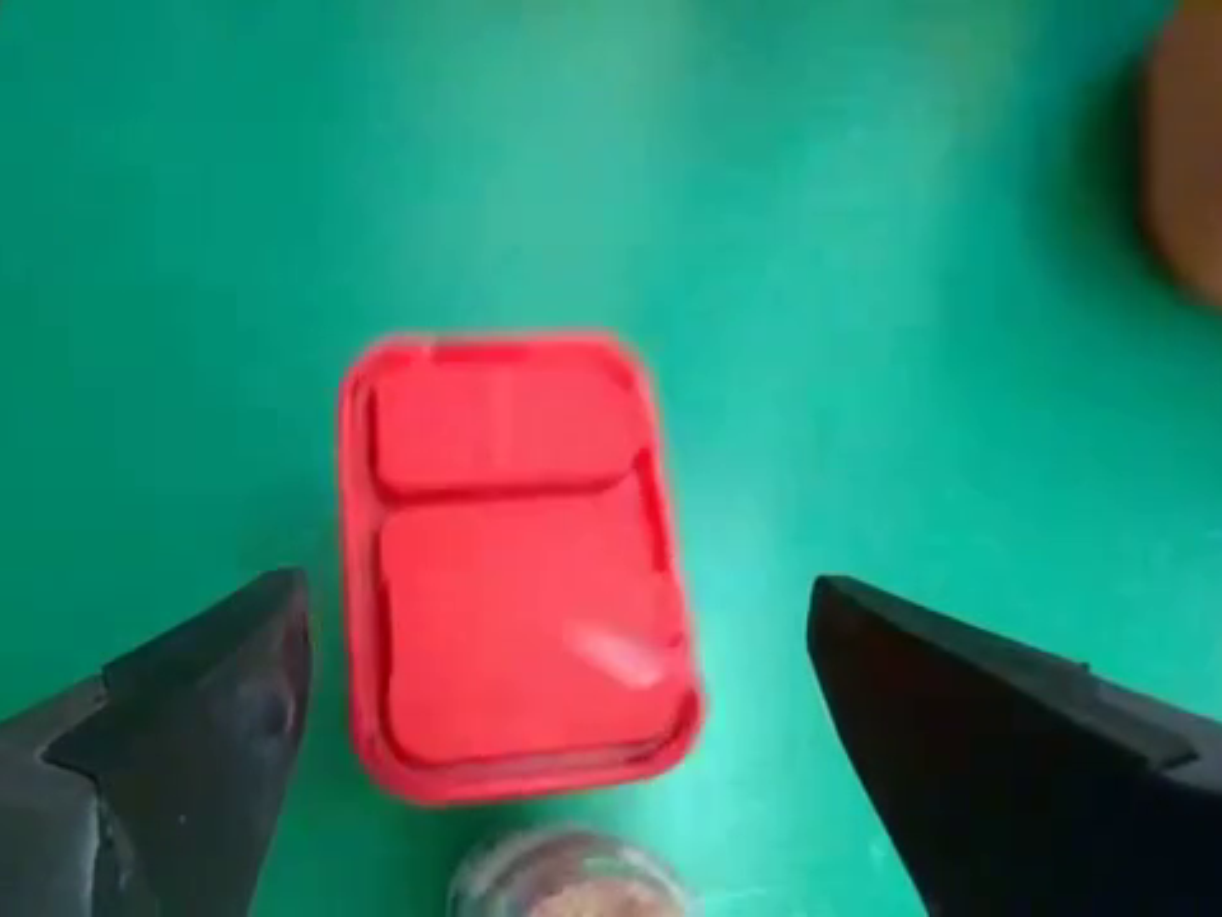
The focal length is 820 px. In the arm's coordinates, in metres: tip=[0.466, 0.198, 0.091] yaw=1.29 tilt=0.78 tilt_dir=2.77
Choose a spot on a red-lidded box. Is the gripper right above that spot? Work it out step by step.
Red-lidded box: at (518, 620)
Spot straight below the gripper: (574, 603)
Offset right in the picture ≈ -0.009 m
Offset up in the picture ≈ -0.002 m
Picture right, in the arm's axes = (cos(yaw), sin(yaw)) = (cos(1.29), sin(1.29)) = (0.277, 0.961)
Picture up, in the arm's axes = (-sin(yaw), cos(yaw)) = (-0.961, 0.277)
Move = offset right * picture right + offset up * picture up = -0.009 * (0.277, 0.961) + (-0.002) * (-0.961, 0.277) = (-0.001, -0.009) m
New position = tip + move = (0.466, 0.198) + (-0.001, -0.009) = (0.465, 0.189) m
Length of the move = sqrt((-0.001)^2 + (-0.009)^2) = 0.009 m
Lined up (within 0.02 m)? 0.009 < 0.02, so yes
